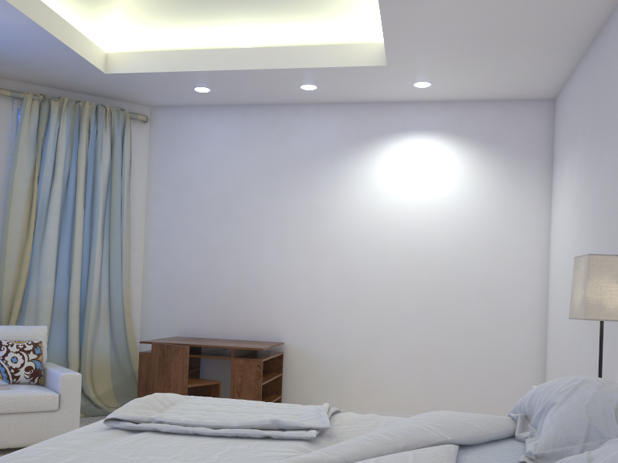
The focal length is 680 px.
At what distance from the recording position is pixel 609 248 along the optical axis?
11.5 ft

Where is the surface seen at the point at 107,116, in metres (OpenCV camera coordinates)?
(-1.59, -0.90, 5.41)

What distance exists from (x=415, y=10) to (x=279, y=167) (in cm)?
204

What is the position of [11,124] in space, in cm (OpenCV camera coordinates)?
(-223, -80, 511)

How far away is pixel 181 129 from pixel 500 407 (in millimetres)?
3332

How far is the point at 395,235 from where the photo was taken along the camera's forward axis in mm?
5314

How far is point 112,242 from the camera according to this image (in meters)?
5.36

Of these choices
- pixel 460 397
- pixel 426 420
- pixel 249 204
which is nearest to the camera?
pixel 426 420

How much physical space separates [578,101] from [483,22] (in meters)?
0.95

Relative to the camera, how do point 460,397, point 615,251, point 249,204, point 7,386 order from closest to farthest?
point 615,251
point 7,386
point 460,397
point 249,204

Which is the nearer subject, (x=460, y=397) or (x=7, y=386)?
(x=7, y=386)

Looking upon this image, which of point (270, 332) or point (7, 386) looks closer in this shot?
point (7, 386)

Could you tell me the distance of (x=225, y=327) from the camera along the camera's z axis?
214 inches

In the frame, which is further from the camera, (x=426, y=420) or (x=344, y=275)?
(x=344, y=275)

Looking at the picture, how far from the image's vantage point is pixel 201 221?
5571 mm

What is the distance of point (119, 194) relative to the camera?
17.7 feet

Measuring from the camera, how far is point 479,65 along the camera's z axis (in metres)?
4.56

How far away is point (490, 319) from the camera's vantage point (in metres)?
5.14

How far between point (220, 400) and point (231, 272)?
9.46ft

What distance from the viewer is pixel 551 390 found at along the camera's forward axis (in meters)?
2.32

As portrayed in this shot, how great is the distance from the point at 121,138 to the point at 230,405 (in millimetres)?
3514

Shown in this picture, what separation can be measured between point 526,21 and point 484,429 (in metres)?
2.50

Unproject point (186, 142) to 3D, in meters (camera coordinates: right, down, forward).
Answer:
(-1.01, -0.73, 5.66)
